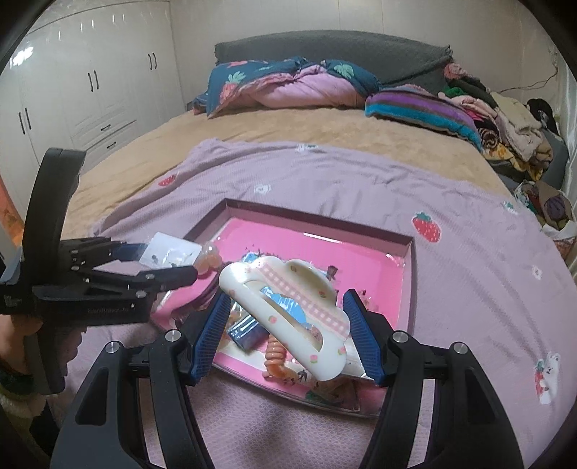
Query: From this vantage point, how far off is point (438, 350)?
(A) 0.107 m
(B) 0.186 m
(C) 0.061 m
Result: (C) 0.061 m
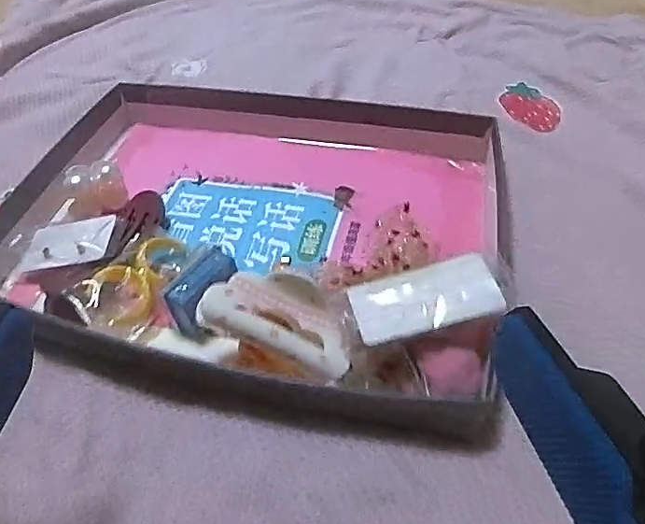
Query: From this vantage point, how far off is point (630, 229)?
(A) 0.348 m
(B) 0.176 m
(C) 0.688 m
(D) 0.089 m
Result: (A) 0.348 m
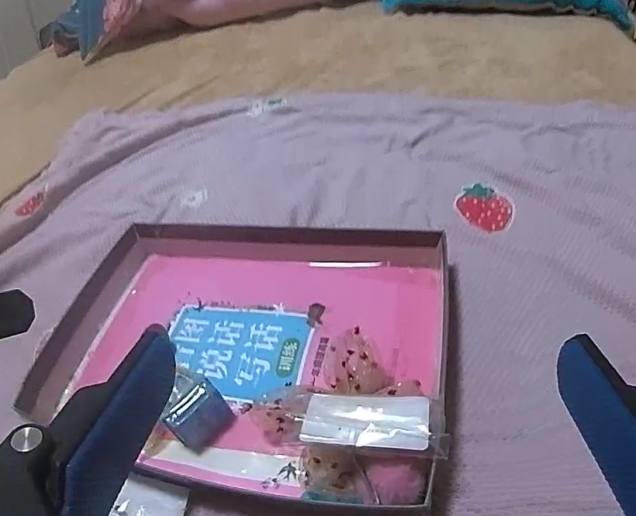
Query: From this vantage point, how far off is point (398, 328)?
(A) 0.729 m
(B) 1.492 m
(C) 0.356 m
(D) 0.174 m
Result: (C) 0.356 m
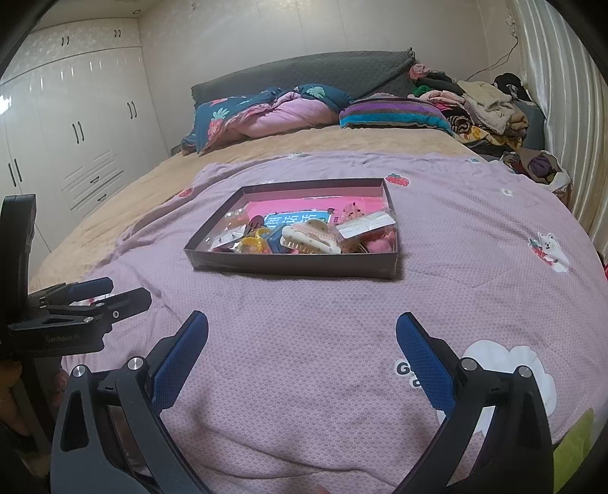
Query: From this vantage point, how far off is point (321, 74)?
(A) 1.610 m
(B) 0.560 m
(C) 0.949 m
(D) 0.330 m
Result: (A) 1.610 m
